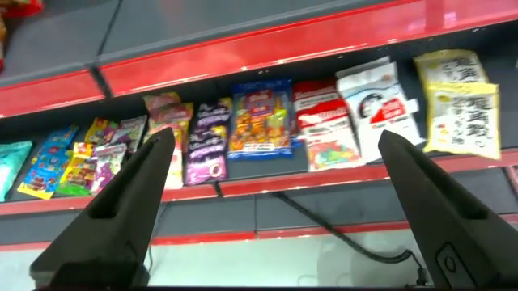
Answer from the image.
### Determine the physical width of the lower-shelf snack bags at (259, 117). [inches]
Close to 6.3 in.

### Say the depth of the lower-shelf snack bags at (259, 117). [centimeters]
I'd estimate 69.8 cm.

